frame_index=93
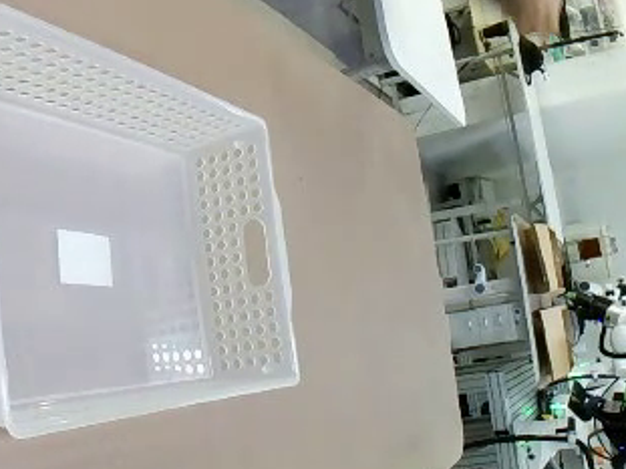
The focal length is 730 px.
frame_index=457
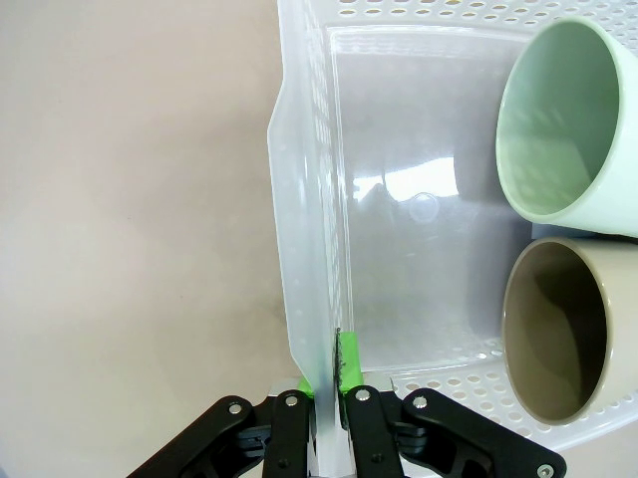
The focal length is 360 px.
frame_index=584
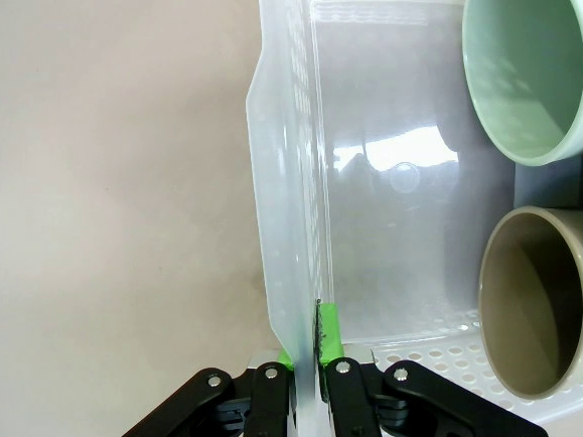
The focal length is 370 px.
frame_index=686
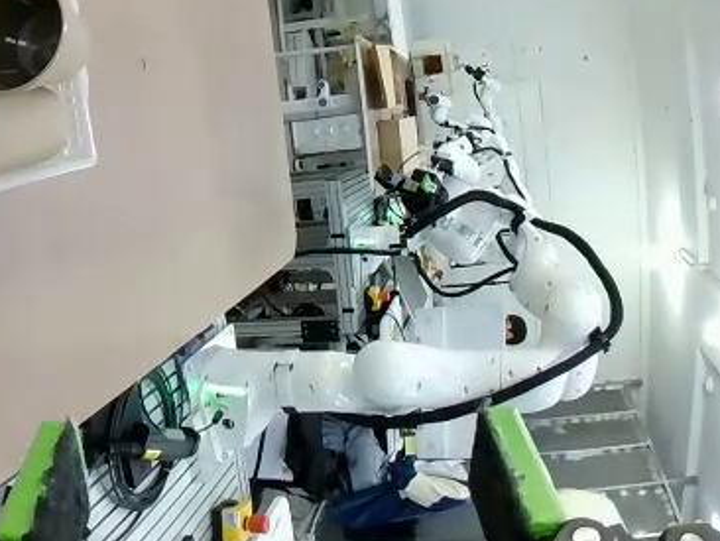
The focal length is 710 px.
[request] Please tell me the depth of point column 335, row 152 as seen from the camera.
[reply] 3085 mm, roughly.
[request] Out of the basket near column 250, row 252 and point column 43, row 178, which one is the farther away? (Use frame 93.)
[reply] I think the basket near column 250, row 252.
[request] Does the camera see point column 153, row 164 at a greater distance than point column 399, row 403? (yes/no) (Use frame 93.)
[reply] no
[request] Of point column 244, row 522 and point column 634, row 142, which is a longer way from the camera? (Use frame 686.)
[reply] My answer is point column 634, row 142.
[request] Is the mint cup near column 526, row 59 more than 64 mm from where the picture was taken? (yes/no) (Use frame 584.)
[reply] yes
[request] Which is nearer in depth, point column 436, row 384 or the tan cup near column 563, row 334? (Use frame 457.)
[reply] The tan cup near column 563, row 334 is closer to the camera.
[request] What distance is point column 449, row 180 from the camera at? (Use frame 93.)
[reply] Around 4849 mm.
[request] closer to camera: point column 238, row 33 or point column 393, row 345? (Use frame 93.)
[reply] Should be point column 238, row 33.
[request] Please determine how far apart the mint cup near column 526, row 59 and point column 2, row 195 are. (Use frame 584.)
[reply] Best guess: 311 mm.
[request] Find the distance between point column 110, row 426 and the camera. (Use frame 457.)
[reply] Point column 110, row 426 sits about 221 mm away.
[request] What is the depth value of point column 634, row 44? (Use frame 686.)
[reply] Somewhere near 4869 mm.
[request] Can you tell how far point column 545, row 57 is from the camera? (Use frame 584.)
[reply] The camera is 123 mm from point column 545, row 57.
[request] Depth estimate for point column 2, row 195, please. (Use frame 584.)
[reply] About 190 mm from the camera.
